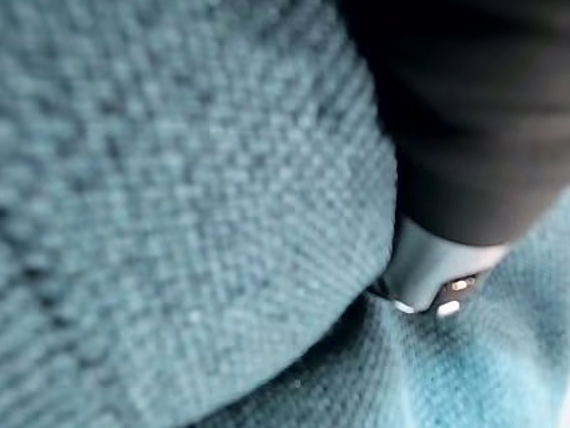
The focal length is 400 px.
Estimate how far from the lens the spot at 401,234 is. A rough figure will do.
0.07m
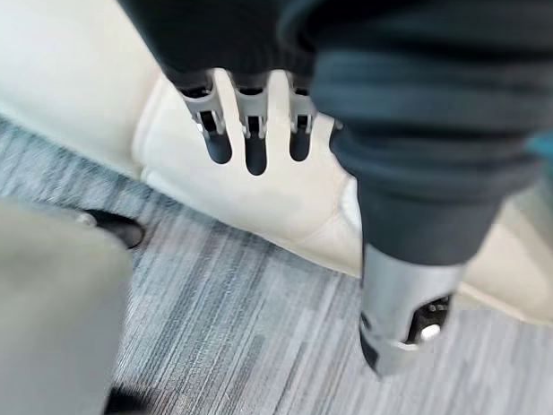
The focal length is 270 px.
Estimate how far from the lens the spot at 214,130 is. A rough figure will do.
0.15m
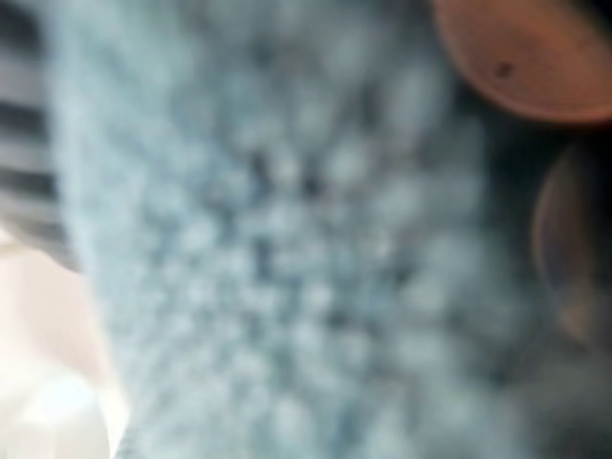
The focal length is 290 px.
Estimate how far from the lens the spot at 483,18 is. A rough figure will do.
0.09m
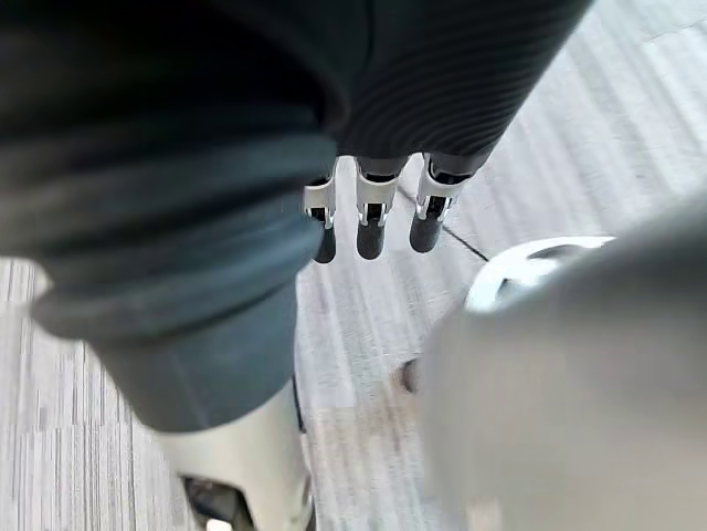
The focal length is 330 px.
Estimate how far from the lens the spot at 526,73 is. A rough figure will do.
0.07m
